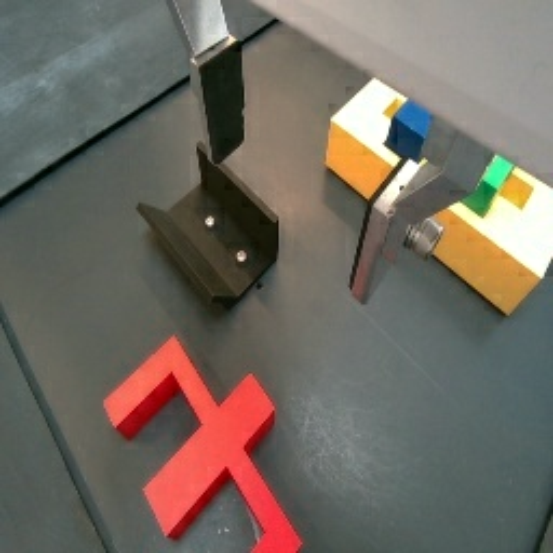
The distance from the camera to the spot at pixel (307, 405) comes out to 29 cm.
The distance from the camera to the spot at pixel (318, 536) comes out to 25 cm.
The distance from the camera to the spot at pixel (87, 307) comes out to 33 cm.
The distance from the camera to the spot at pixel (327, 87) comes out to 49 cm.
